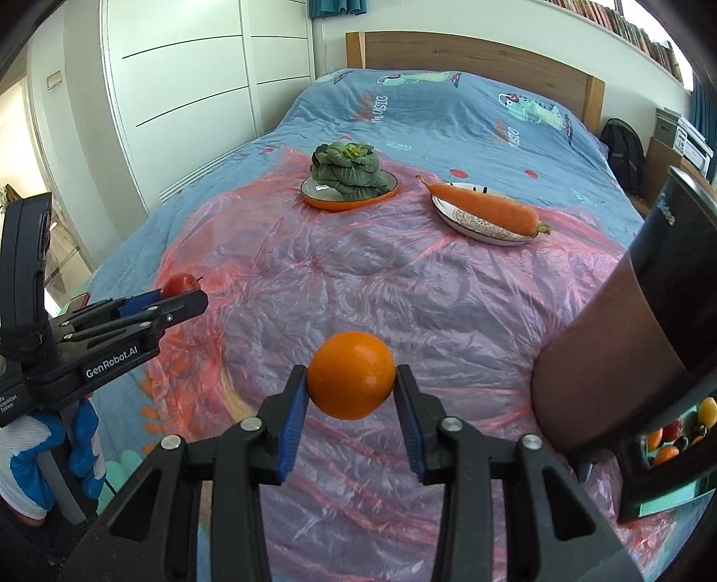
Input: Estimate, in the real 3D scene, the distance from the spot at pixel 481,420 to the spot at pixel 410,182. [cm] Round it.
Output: Approximately 40 cm.
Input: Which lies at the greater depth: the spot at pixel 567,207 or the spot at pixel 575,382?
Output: The spot at pixel 567,207.
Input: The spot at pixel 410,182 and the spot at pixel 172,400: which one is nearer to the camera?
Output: The spot at pixel 172,400.
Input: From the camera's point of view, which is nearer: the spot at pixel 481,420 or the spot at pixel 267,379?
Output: The spot at pixel 481,420.
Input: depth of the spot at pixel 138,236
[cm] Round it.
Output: Approximately 47 cm.
